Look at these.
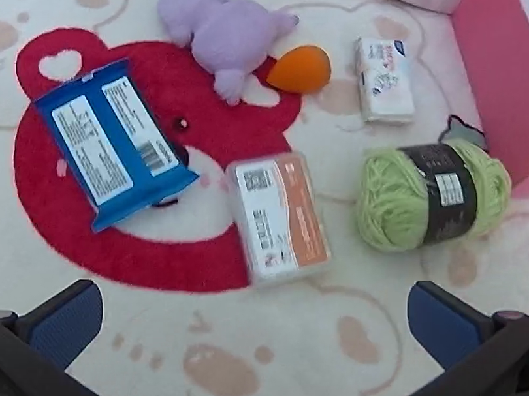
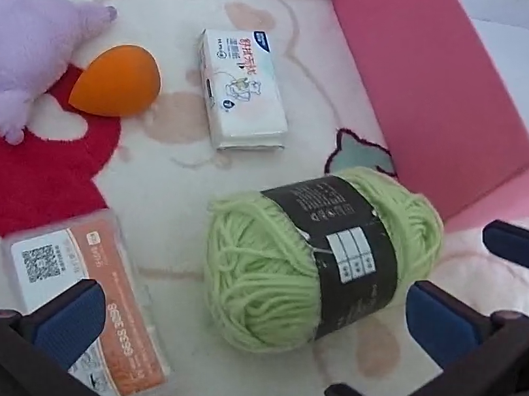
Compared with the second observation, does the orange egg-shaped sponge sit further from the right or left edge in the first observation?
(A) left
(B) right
(A)
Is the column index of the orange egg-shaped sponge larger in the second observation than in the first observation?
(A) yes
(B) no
(B)
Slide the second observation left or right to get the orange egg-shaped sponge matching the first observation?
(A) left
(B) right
(B)
